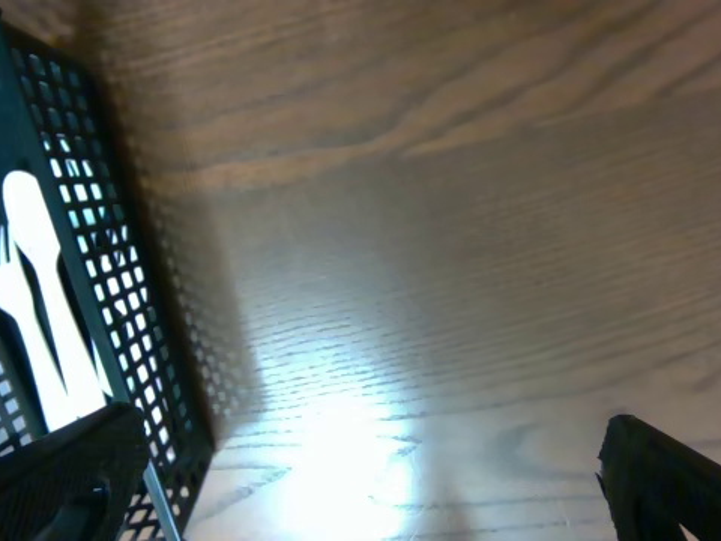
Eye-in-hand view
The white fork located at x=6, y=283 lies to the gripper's left.
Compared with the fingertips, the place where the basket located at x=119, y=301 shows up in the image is higher.
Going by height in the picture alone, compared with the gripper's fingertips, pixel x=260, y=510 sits lower.
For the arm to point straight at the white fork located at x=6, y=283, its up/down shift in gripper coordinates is 6 cm down.
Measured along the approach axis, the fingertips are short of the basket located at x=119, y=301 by 15 cm.
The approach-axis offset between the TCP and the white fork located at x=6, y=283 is 19 cm.
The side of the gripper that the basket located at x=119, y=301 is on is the left.
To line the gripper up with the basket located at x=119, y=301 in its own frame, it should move 13 cm left and 5 cm down.
